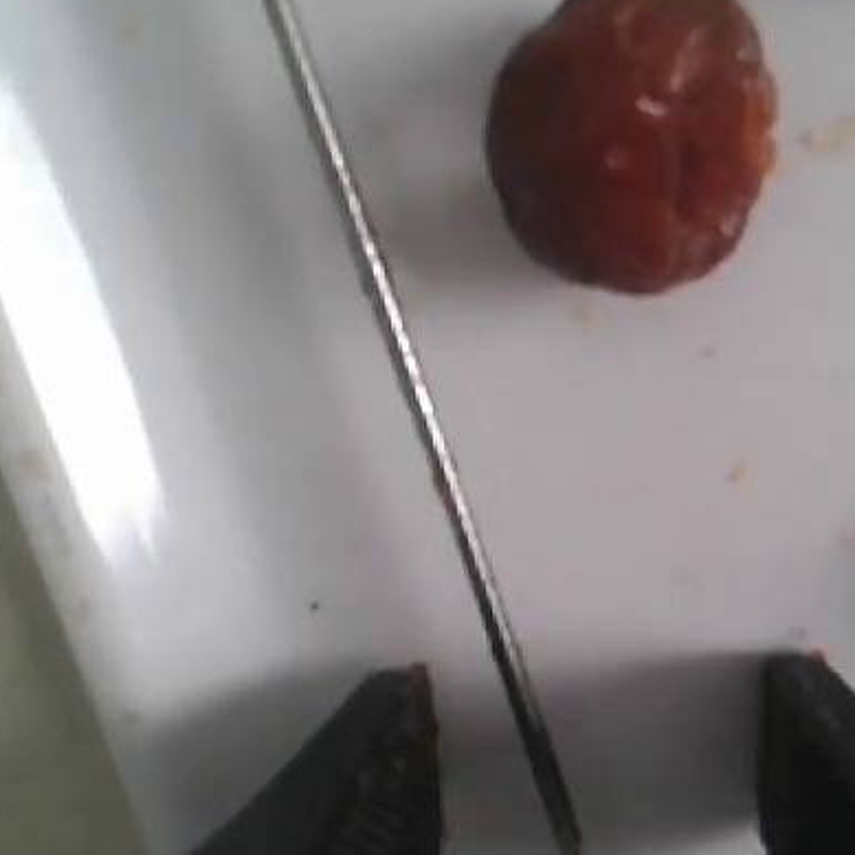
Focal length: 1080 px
Query: which way to nudge the arm for the thin metal skewer, left or right
Result: left
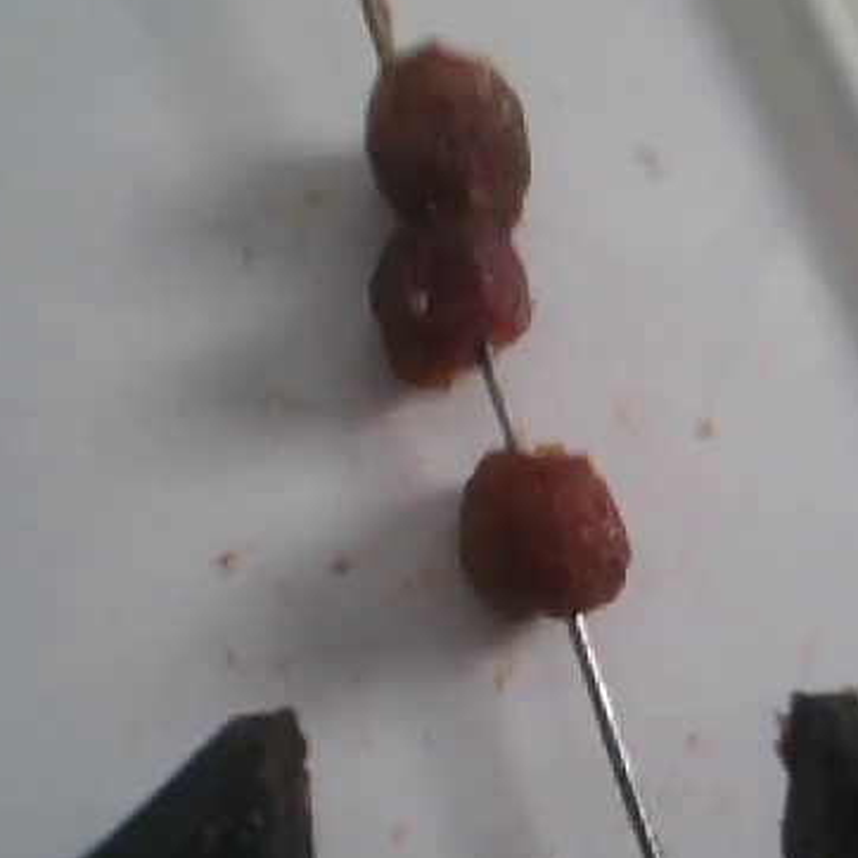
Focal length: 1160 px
Query: which way to nudge the arm for the skewer at pixel (x=375, y=8), left or right
Result: left
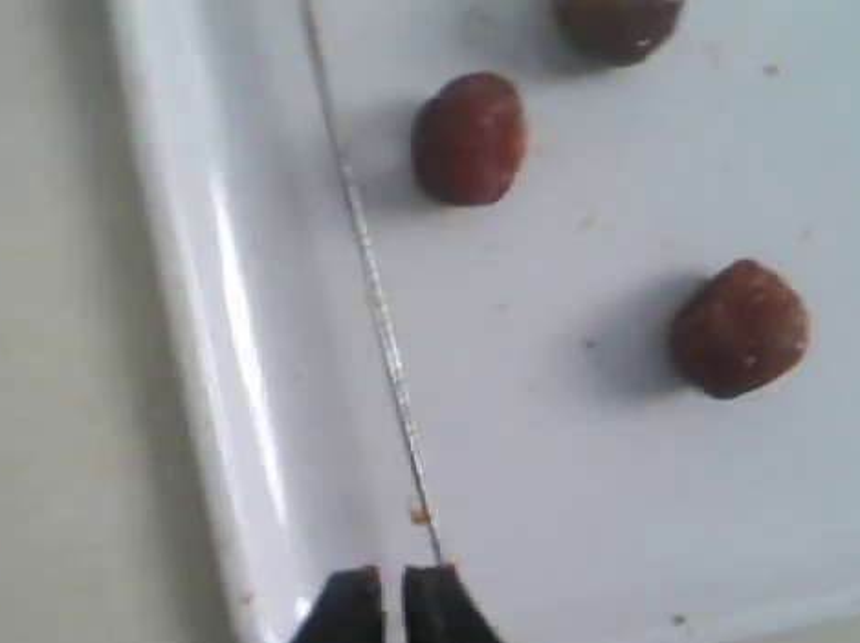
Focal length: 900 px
Query: which way to nudge the arm for the tray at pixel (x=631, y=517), left or right
Result: right
